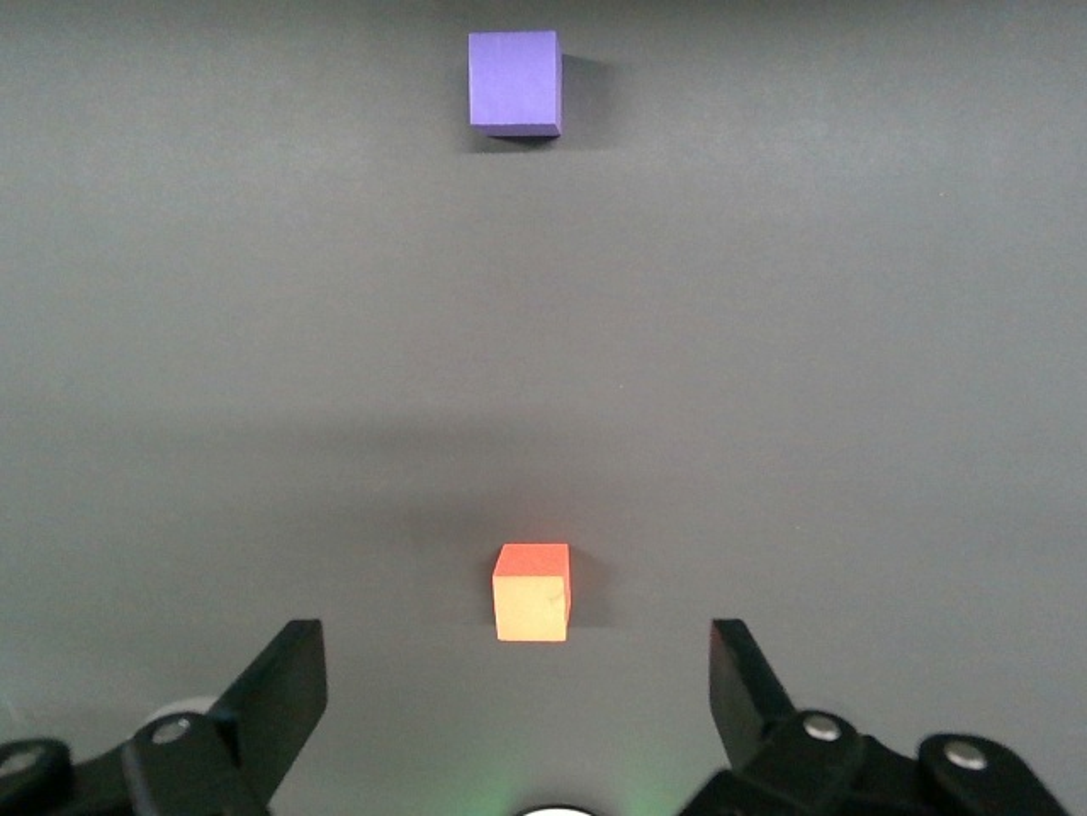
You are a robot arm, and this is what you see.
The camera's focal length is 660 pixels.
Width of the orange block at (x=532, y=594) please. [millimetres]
67 mm
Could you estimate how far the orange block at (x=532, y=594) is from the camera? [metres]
0.560 m
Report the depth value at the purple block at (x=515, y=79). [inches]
18.2 in
